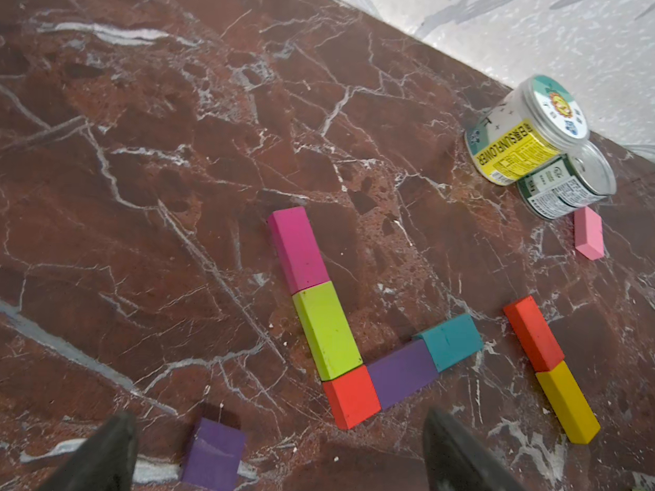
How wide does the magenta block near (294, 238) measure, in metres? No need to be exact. 0.03 metres.
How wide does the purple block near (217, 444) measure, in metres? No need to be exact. 0.03 metres.
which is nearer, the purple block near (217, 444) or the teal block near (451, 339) The purple block.
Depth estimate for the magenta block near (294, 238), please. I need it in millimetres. 269 millimetres.
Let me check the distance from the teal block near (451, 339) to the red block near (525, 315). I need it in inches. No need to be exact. 4 inches.
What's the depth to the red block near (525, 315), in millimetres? 335 millimetres.
